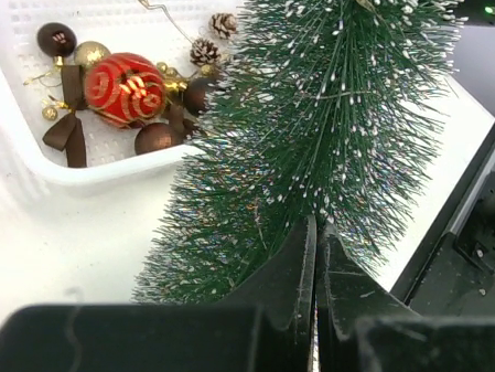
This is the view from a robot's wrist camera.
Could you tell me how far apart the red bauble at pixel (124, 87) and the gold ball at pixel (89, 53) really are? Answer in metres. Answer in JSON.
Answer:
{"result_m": 0.077}
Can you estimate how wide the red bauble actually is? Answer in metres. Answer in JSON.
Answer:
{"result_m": 0.075}
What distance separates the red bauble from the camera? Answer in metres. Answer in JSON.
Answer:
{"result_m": 0.417}
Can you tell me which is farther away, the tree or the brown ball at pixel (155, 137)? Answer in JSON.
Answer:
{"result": "brown ball"}
